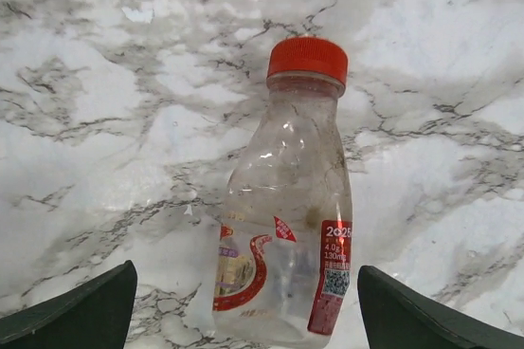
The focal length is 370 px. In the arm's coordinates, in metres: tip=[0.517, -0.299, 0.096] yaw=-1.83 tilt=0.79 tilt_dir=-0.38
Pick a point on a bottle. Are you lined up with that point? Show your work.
Bottle: pixel (284, 250)
Spot straight below the gripper: (244, 266)
Gap right in the picture ≈ 0.018 m
Gap up in the picture ≈ 0.007 m
Picture right, in the arm's axes = (cos(yaw), sin(yaw)) = (cos(-1.83), sin(-1.83)) = (-0.256, -0.967)
Picture up, in the arm's axes = (-sin(yaw), cos(yaw)) = (0.967, -0.256)
Move = gap right · picture right + gap up · picture up = 0.018 · (-0.256, -0.967) + 0.007 · (0.967, -0.256) = (0.002, -0.019) m
Target = tip + move = (0.517, -0.299) + (0.002, -0.019) = (0.519, -0.318) m
Distance to move = √(0.002² + (-0.019)²) = 0.019 m
Lined up (within 0.02 m)? 0.019 < 0.02, so yes
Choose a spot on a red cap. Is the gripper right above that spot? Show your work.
Red cap: pixel (316, 55)
Spot straight below the gripper: (244, 266)
Gap right in the picture ≈ 0.033 m
Gap up in the picture ≈ 0.094 m
Picture right, in the arm's axes = (cos(yaw), sin(yaw)) = (cos(-1.83), sin(-1.83)) = (-0.256, -0.967)
Picture up, in the arm's axes = (-sin(yaw), cos(yaw)) = (0.967, -0.256)
Move = gap right · picture right + gap up · picture up = 0.033 · (-0.256, -0.967) + 0.094 · (0.967, -0.256) = (0.082, -0.056) m
Target = tip + move = (0.517, -0.299) + (0.082, -0.056) = (0.599, -0.355) m
Distance to move = √(0.082² + (-0.056)²) = 0.099 m
Lined up (within 0.02 m)? 0.099 ≥ 0.02, so no
